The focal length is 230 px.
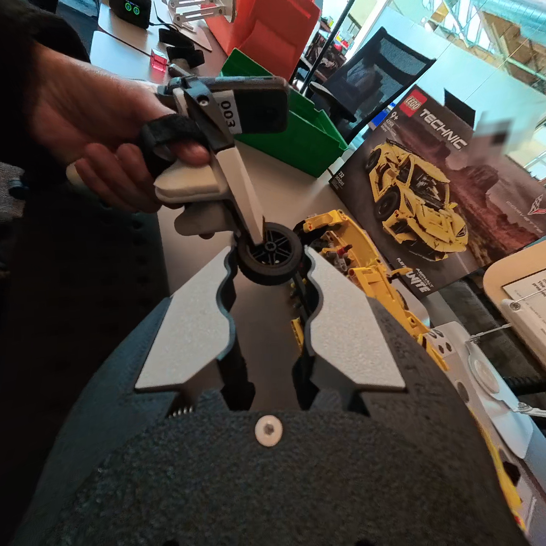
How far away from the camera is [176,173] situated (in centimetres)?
14.8

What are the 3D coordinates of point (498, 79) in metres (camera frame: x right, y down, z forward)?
(3.078, -2.650, 3.133)

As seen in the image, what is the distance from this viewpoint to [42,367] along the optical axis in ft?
0.435

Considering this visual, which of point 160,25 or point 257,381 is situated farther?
point 160,25

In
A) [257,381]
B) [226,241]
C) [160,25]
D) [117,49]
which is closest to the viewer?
[257,381]

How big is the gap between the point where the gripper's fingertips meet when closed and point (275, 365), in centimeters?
14.3

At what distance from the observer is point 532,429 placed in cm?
43.9

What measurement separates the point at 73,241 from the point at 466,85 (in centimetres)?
515.6

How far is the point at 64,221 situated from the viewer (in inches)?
7.40

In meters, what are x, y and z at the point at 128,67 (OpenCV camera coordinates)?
(-0.271, -0.385, 0.430)

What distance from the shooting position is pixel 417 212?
49.6cm

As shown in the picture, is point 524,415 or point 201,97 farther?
point 524,415

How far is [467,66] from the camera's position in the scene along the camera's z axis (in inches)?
132.72

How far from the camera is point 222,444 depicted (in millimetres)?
47

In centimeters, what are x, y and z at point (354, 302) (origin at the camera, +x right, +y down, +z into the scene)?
(3.2, 1.2, 9.0)

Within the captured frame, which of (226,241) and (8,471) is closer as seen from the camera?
(8,471)

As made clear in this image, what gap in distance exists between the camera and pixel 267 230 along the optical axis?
148 mm

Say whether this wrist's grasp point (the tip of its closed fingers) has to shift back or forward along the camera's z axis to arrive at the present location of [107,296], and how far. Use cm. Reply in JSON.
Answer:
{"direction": "forward", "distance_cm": 2.2}

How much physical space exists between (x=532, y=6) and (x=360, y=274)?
5.361 metres

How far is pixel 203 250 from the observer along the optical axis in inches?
10.96

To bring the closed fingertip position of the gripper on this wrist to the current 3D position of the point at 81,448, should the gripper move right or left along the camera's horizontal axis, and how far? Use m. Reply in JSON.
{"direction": "left", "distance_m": 0.041}

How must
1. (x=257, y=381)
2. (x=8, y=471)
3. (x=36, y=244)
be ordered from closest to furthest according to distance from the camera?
(x=8, y=471), (x=36, y=244), (x=257, y=381)

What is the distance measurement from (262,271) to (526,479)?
1.801 feet

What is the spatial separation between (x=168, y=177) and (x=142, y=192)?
4.7 cm

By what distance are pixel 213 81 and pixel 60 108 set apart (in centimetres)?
12.0

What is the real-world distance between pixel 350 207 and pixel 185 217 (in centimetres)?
51.6

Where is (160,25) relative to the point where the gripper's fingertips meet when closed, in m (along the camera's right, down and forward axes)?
(-0.320, -0.688, 0.499)
